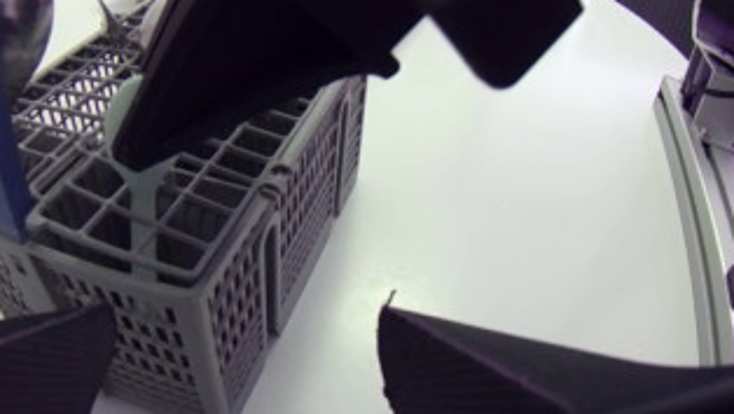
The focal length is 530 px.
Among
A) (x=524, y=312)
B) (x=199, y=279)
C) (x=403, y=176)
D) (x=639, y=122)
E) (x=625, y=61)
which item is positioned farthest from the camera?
(x=625, y=61)

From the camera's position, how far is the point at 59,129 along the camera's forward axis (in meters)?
0.189

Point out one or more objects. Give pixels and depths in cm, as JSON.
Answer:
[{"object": "basket", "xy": [211, 277], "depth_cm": 15.2}]

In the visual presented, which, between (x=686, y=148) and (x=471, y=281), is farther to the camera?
(x=686, y=148)

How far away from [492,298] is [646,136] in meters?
0.279

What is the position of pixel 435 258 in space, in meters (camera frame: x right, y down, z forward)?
(0.043, 0.032, 0.327)

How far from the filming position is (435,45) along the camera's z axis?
1.801 ft

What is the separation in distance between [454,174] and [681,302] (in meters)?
0.194

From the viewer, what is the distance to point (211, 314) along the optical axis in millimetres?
159

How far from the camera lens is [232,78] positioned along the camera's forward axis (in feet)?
0.419

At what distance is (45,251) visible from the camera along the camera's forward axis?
148mm

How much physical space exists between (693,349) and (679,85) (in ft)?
0.980

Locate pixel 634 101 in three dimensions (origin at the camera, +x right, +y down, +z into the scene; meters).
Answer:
(0.293, -0.107, 0.514)

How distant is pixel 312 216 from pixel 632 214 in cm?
26.7

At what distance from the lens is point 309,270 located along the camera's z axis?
0.969 ft

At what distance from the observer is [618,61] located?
58.3cm

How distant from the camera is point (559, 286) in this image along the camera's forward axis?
0.320 meters

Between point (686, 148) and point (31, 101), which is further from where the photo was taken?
point (686, 148)
